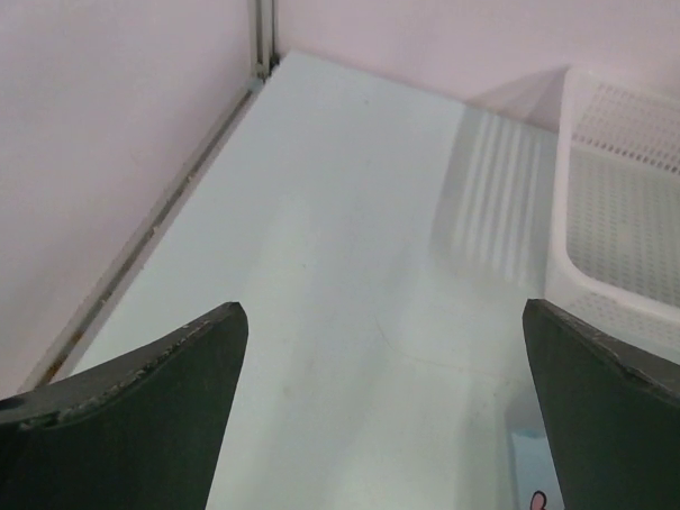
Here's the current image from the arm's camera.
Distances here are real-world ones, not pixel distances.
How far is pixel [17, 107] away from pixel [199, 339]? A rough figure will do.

As the crow flies, pixel [17, 107] to pixel [199, 339] is 33 centimeters.

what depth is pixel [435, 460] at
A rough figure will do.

The distance between the lens and pixel [435, 460] is 40 centimeters.

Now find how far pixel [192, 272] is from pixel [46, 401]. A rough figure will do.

Going straight from pixel [46, 401] to pixel [192, 272] covers 41 centimeters.

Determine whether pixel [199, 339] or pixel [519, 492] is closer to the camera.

Between pixel [199, 339] and pixel [519, 492], the one closer to the camera is pixel [199, 339].

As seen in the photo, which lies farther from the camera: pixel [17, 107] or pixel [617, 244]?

Comparing how far pixel [17, 107] and pixel [617, 244] are from the camera, the farther is pixel [617, 244].

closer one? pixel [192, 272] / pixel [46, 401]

Of pixel [192, 272] and pixel [46, 401], nearest the camera position is pixel [46, 401].

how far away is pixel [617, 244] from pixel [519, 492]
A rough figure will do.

The actual distance between pixel [519, 492] and pixel [617, 244] is close to 32 centimeters.

